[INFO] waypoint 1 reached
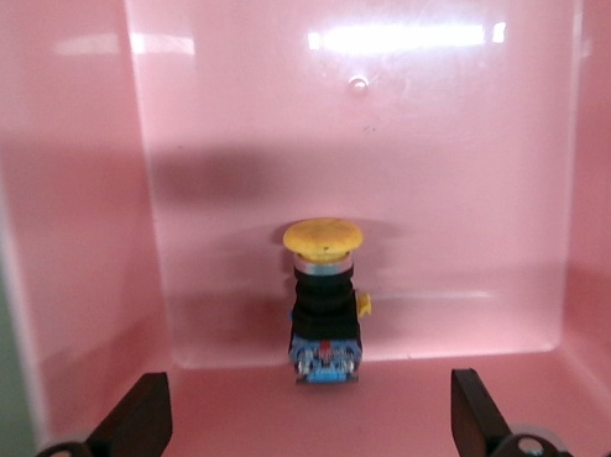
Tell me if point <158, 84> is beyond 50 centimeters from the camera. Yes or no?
No

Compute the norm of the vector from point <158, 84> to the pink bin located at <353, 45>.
9.6 centimeters

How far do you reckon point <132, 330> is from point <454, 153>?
18.1 centimeters

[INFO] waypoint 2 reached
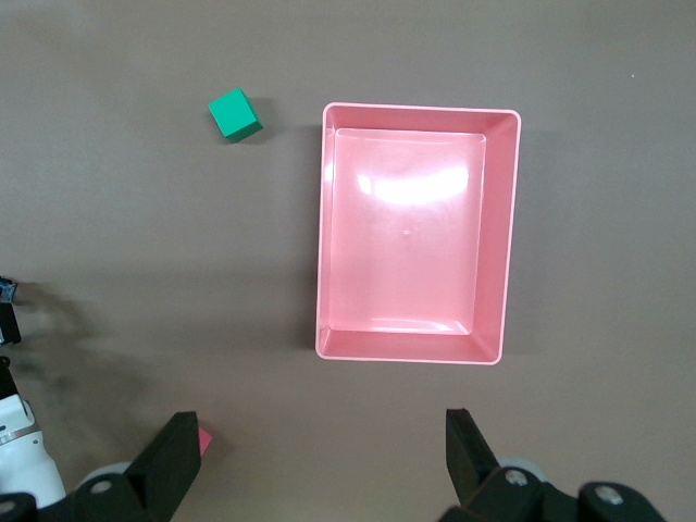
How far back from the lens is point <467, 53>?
58.7 centimeters

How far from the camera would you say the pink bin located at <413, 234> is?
62.1 centimeters

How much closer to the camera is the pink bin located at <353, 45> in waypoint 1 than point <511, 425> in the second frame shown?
43.2 centimeters

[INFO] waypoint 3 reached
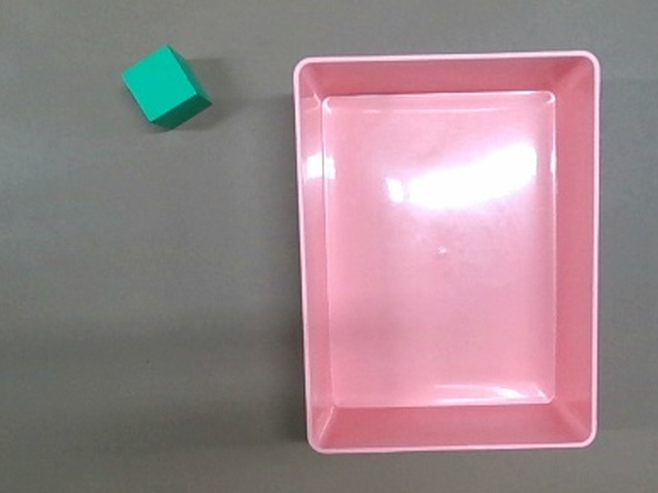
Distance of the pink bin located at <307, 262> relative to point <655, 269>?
33.0 centimeters

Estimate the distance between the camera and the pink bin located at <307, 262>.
55.1 centimeters

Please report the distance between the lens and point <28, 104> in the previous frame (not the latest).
60.3 centimeters

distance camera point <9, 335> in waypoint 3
66.8 centimeters

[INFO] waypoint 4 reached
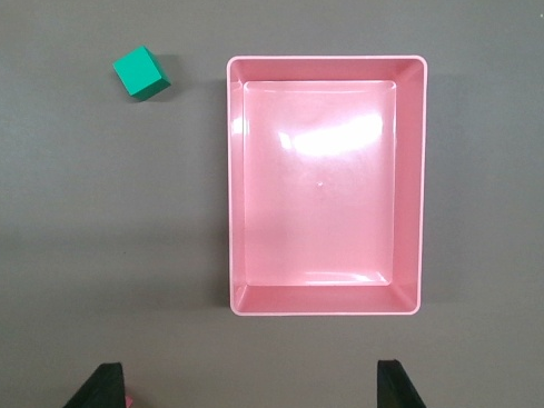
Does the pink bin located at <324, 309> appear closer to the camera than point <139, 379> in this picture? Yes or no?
Yes

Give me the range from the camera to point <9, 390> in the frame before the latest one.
67.1 centimeters

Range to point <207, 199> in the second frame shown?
61.8 centimeters

